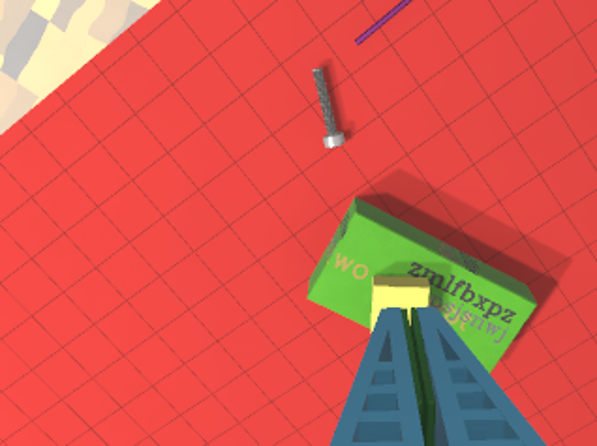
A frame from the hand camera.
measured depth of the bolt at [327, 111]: 41.4 cm
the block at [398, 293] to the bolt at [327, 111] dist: 10.7 cm
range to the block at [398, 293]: 40.2 cm
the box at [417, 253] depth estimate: 41.1 cm
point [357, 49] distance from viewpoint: 41.0 cm
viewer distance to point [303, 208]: 44.0 cm
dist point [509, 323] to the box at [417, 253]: 6.9 cm
